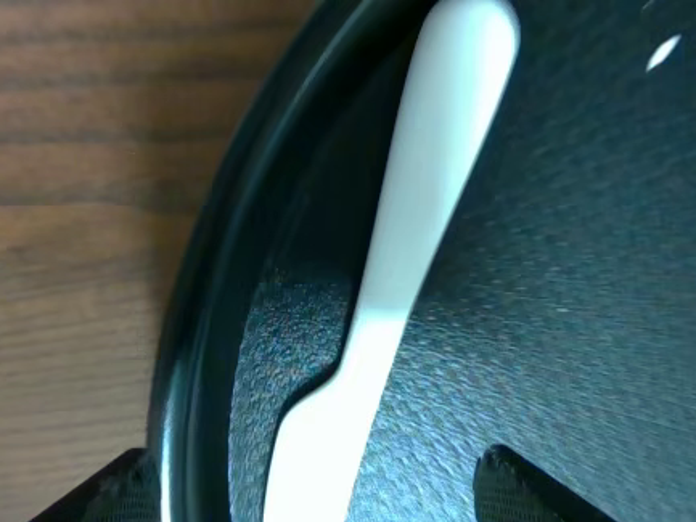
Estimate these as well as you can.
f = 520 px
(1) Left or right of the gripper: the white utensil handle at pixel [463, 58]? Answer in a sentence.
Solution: It's right for the white utensil handle at pixel [463, 58].
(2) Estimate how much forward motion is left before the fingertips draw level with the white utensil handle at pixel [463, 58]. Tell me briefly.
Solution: Something like 5.7cm.
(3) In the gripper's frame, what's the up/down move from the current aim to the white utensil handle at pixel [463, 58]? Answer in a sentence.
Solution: The white utensil handle at pixel [463, 58] is 6.7cm up.
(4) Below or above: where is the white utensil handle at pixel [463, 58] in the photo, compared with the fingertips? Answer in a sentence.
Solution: The white utensil handle at pixel [463, 58] appears above the fingertips in the photo.
